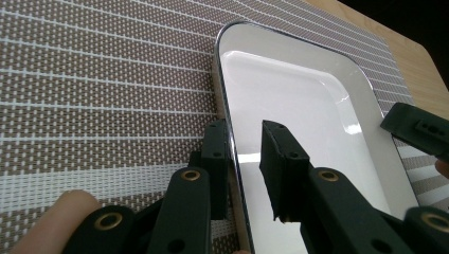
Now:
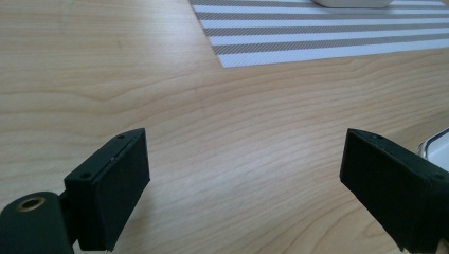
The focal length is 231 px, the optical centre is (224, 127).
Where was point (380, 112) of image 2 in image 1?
out of view
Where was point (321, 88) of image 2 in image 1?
out of view
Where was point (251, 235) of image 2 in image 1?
out of view
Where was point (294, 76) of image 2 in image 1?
out of view
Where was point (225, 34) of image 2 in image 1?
out of view
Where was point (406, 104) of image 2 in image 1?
out of view
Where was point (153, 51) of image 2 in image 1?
out of view
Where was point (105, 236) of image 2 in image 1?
on the gripper
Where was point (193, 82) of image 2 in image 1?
out of view
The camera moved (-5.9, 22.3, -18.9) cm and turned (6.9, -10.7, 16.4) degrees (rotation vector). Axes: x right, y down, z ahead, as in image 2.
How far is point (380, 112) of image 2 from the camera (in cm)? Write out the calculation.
In image 1: out of view, so can't triangulate
Depth ≈ 19.1 cm
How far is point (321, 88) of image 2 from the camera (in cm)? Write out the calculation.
In image 1: out of view, so can't triangulate
Depth ≈ 18.9 cm
